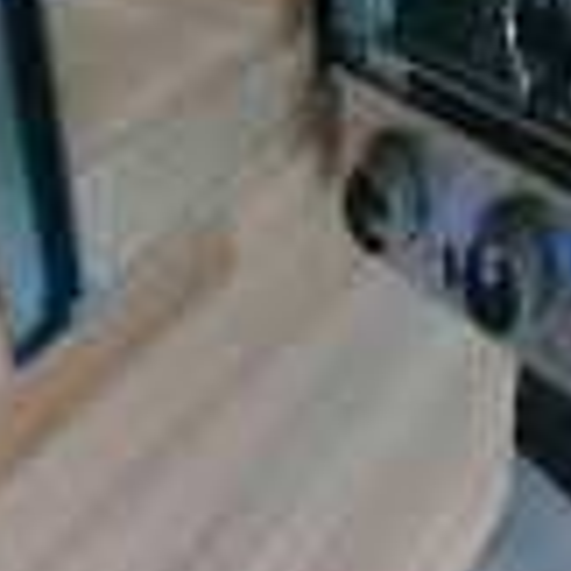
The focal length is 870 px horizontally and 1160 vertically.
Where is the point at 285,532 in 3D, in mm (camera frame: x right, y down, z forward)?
(0, 107, 515)

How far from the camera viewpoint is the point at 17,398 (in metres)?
0.348

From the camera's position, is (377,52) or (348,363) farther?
(348,363)

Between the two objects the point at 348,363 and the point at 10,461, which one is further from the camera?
the point at 348,363

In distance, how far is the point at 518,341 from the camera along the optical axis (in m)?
0.382

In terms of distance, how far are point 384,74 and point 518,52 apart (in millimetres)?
72

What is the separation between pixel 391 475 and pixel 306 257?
183mm

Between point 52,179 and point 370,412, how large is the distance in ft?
1.025

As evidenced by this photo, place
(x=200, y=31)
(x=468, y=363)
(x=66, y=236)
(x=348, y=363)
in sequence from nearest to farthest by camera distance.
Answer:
1. (x=66, y=236)
2. (x=200, y=31)
3. (x=348, y=363)
4. (x=468, y=363)

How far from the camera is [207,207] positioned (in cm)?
39.9

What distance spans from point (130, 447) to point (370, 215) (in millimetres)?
133

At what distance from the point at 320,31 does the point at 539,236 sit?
120 millimetres

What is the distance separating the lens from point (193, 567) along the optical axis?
1.501ft

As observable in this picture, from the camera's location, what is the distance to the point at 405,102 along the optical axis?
0.391 meters

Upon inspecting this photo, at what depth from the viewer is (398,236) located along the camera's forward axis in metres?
0.394

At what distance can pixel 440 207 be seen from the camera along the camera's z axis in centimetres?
39.3

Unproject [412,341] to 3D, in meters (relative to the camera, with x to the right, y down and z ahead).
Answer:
(0.084, 0.028, 0.575)

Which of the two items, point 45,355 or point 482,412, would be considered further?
point 482,412

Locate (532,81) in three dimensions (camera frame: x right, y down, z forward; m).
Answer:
(0.105, -0.065, 0.361)

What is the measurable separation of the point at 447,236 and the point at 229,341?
0.116 m

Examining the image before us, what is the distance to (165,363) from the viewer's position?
0.404 meters

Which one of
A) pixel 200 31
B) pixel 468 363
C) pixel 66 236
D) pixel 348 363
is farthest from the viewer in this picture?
pixel 468 363

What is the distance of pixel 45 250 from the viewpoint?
289 mm
